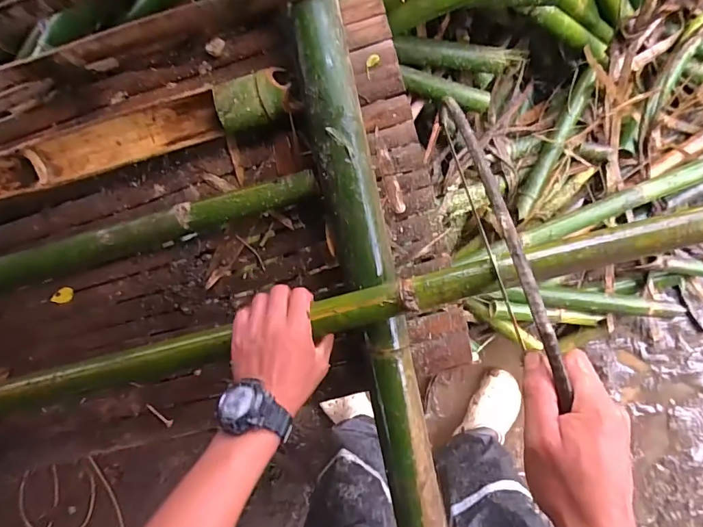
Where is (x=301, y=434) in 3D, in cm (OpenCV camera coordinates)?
(-13.3, 45.5, 115.8)

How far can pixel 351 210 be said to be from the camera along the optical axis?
480 millimetres

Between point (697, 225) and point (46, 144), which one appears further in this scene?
point (46, 144)

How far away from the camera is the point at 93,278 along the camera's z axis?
577 mm

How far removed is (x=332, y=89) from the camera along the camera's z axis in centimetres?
46.9

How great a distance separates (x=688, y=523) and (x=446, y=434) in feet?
2.060

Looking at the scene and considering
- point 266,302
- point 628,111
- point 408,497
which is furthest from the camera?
point 628,111

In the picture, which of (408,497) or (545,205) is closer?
(408,497)

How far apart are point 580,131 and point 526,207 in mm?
201

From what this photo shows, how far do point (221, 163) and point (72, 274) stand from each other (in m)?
0.243

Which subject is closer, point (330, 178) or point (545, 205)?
point (330, 178)

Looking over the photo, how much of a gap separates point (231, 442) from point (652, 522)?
3.980 feet

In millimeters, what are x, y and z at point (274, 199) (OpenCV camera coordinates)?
(-92, -76, 520)

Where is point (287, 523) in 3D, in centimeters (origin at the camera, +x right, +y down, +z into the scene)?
(-17.1, 68.9, 115.7)

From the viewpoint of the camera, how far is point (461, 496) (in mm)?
875

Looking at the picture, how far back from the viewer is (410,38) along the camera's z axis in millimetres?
787

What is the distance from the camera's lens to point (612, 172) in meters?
0.962

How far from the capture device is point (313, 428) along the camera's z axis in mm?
1157

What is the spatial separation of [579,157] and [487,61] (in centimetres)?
32.0

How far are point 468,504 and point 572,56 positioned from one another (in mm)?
949

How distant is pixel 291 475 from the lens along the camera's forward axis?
3.796 feet

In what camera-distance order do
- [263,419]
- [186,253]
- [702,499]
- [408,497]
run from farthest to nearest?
[702,499] → [186,253] → [408,497] → [263,419]

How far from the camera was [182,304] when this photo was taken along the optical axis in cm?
57.7
